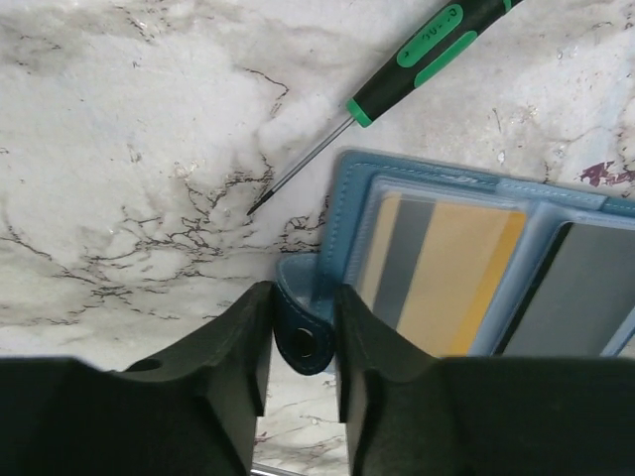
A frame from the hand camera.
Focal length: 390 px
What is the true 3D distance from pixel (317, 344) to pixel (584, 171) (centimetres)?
about 11.8 centimetres
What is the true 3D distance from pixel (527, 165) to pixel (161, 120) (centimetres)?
about 12.8 centimetres
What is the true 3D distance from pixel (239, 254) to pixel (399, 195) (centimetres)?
about 6.4 centimetres
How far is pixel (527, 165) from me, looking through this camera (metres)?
about 0.141 metres
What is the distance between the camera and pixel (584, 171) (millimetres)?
about 144 millimetres
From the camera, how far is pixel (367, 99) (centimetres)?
about 11.4 centimetres
